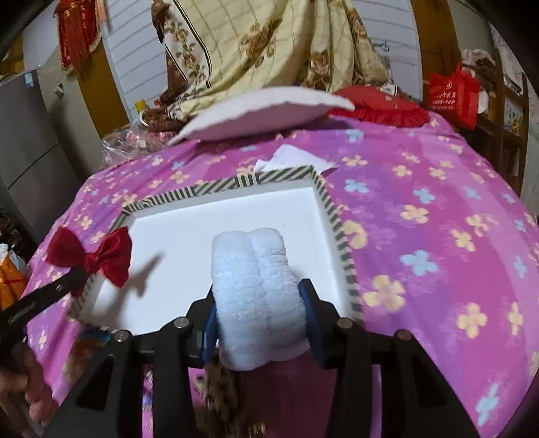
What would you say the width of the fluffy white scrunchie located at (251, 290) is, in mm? 41 mm
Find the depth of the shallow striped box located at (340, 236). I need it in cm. 17.8 cm
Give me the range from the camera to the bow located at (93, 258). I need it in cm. 16.3 cm
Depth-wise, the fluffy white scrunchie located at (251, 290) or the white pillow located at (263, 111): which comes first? the fluffy white scrunchie
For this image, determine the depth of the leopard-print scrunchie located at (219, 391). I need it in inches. 4.1 in
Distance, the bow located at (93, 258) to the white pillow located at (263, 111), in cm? 40.6 cm
